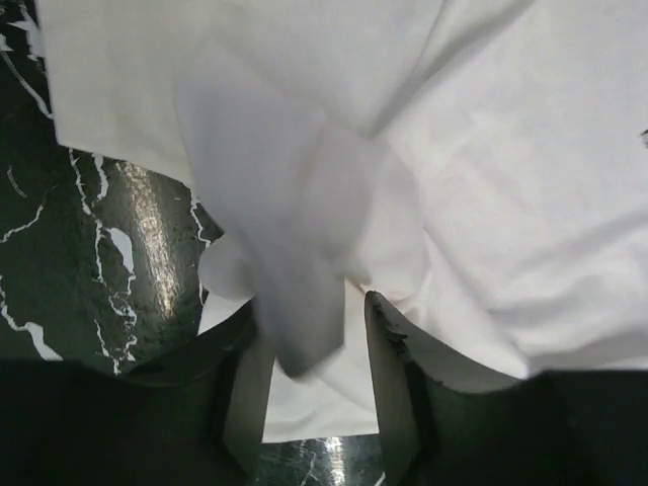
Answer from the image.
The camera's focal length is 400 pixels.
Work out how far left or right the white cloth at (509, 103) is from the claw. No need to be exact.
Just about 11 cm right.
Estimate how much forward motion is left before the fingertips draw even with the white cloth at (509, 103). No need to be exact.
13 cm in the pointing direction.
